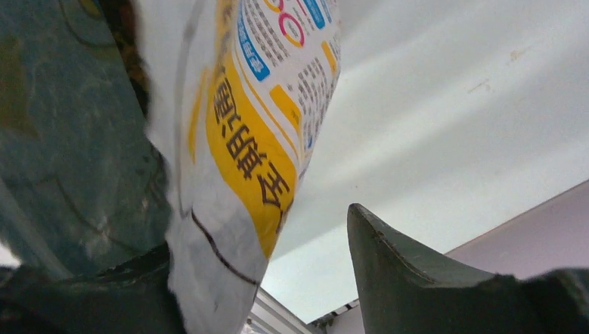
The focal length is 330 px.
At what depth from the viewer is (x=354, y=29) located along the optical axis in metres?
0.32

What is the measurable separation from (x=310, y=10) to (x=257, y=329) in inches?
21.22

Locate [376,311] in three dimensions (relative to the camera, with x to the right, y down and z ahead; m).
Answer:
(0.024, 0.043, 0.097)

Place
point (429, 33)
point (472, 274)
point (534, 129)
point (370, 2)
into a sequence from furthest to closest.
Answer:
point (534, 129), point (429, 33), point (370, 2), point (472, 274)

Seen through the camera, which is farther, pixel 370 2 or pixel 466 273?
pixel 370 2

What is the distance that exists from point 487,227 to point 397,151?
0.23m

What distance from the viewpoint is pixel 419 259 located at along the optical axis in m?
0.08

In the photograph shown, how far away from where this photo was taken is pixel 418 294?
0.06m

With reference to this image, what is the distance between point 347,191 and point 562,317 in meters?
0.40

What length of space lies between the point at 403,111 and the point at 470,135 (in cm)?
10.4

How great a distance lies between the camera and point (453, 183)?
450mm

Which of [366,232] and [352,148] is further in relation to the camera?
[352,148]

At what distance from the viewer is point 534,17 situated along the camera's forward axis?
1.120 feet

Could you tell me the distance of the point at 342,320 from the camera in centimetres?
62.6

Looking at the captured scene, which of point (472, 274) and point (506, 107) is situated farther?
point (506, 107)

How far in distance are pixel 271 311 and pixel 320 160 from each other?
293 mm

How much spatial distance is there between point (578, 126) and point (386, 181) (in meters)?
0.26

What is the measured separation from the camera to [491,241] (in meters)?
0.55

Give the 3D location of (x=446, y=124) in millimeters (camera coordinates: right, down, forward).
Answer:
(185, -51, 396)

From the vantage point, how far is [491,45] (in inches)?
13.80

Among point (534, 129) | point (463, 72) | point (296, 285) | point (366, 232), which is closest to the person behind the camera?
point (366, 232)

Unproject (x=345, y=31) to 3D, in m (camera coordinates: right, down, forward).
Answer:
(0.051, -0.134, 0.321)

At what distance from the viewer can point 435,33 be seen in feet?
1.10
